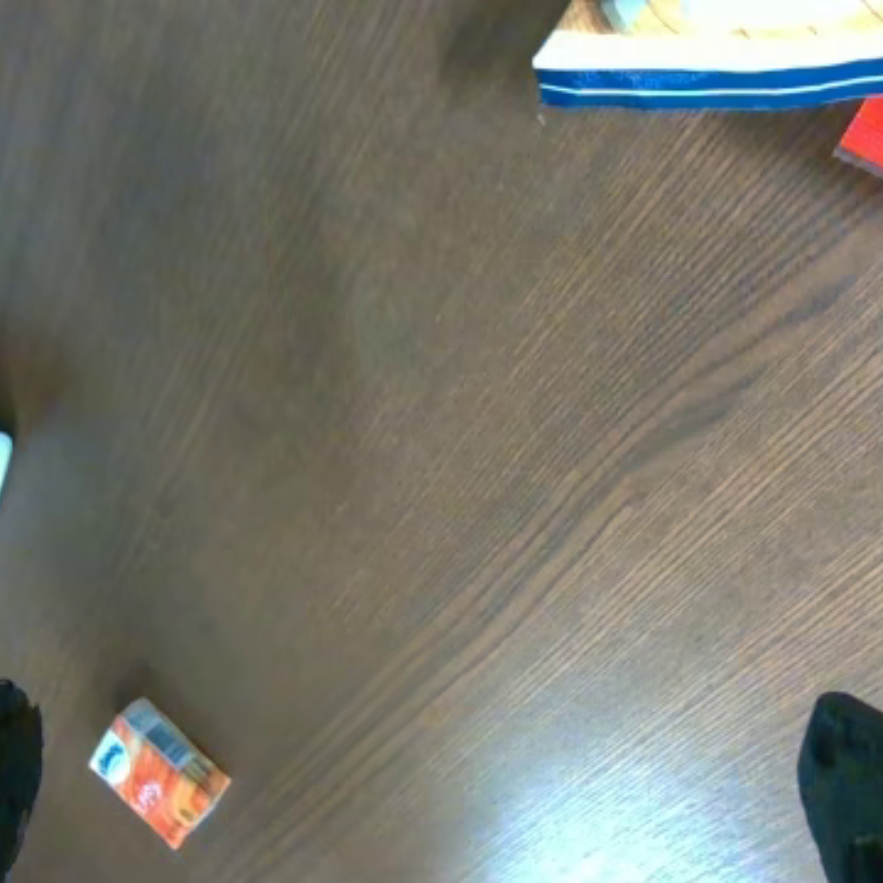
**Suppose the picture is rotated 270 degrees clockwise. Is the orange packet near (x=155, y=768) then in the bottom or top half?**
bottom

**After a 180-degree roll of the camera about its lens axis, is the cartoon-printed packet near (x=638, y=52) pictured to the right or left of the orange packet near (x=155, y=768)?**
left

**Making a collage where they overlap and the real depth order is kept, which of the orange packet near (x=155, y=768) or the cartoon-printed packet near (x=638, y=52) goes in front?**
the cartoon-printed packet

**If a grayscale depth render shows close things white and distant things black, which would be whiter, the cartoon-printed packet near (x=638, y=52) or the orange packet near (x=155, y=768)?**
the cartoon-printed packet

